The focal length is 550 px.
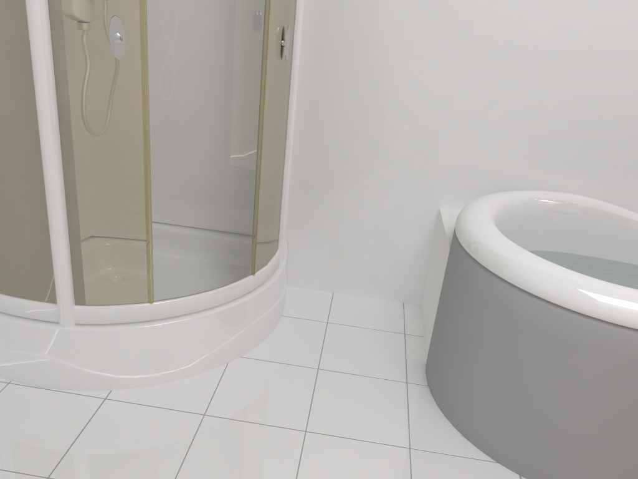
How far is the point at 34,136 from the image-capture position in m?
1.53

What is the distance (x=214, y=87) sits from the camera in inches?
90.6

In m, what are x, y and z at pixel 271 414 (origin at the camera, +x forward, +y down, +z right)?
(1.82, 0.58, -0.16)

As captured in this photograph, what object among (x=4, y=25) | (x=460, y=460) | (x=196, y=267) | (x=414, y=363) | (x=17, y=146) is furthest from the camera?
(x=196, y=267)

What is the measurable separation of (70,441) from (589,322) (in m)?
1.50

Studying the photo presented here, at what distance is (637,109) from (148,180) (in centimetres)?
185

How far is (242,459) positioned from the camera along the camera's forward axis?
1.63 meters

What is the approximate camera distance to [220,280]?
2.40 metres

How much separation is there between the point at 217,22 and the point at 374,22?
62 centimetres

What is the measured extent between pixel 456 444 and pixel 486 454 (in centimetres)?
9

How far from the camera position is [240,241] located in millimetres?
2508

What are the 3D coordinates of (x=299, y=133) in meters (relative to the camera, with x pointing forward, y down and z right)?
(2.35, -0.45, -0.08)

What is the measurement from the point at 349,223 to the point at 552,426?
3.97 ft

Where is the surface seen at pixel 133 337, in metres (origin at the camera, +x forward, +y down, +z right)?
(1.80, 0.32, -0.61)

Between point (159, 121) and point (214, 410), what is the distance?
1.26 metres

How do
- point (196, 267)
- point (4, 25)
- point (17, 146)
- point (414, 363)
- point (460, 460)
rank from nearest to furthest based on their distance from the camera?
point (4, 25) < point (17, 146) < point (460, 460) < point (414, 363) < point (196, 267)

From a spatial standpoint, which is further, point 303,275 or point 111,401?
point 303,275

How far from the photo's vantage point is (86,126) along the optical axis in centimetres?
153

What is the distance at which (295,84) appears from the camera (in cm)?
203

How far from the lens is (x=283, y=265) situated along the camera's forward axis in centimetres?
230

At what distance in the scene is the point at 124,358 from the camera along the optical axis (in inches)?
71.8

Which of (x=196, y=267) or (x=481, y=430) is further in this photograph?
(x=196, y=267)

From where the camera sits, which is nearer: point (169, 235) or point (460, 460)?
point (460, 460)
